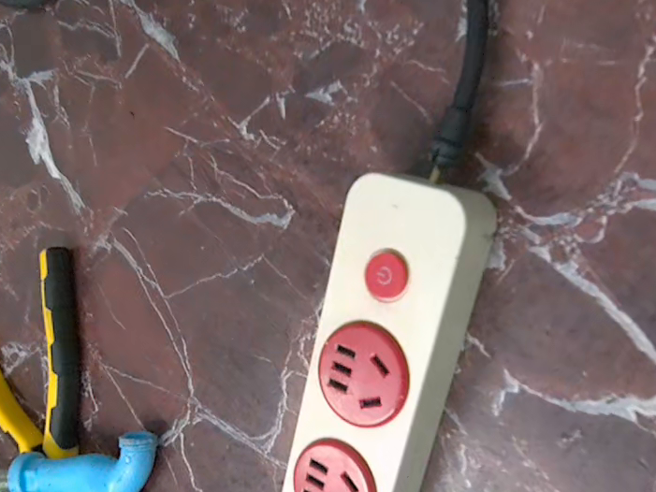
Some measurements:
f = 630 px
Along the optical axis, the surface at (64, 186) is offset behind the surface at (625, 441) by 6 inches.
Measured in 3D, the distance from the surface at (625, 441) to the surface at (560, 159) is 4 inches.
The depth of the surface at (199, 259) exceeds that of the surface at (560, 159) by 3 inches.
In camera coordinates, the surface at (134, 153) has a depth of 13 inches.
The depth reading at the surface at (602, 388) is 8 inches.
